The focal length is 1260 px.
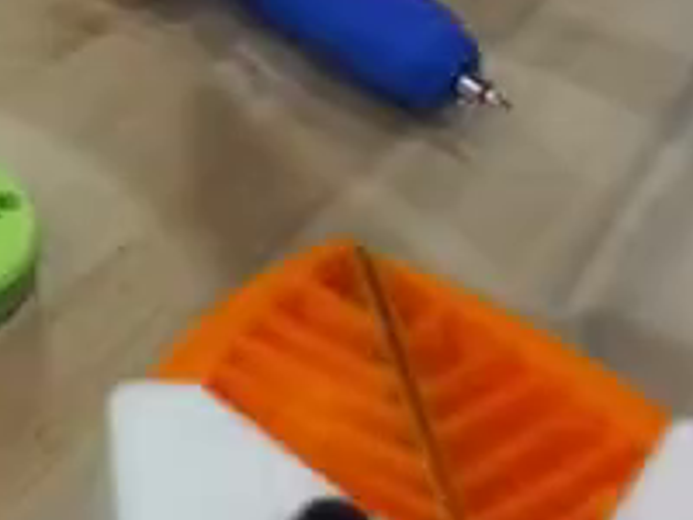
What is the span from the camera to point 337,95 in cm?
56.4

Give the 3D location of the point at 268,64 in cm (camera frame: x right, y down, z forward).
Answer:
(-3.5, -8.8, 57.2)

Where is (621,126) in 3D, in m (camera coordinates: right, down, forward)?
(0.116, -0.059, 0.597)

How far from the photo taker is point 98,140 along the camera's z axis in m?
0.496

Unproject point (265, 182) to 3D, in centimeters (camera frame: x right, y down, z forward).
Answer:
(-3.2, -3.0, 50.0)

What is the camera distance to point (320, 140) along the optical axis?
534mm

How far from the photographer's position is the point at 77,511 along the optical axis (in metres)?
0.353

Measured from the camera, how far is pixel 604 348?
47.3 cm

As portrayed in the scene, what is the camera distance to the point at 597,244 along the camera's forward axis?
522 millimetres

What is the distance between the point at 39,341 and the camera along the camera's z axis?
40.0 cm

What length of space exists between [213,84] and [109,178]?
90mm

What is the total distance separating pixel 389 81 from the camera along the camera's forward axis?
0.547 meters

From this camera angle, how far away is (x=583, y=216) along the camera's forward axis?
21.06 inches
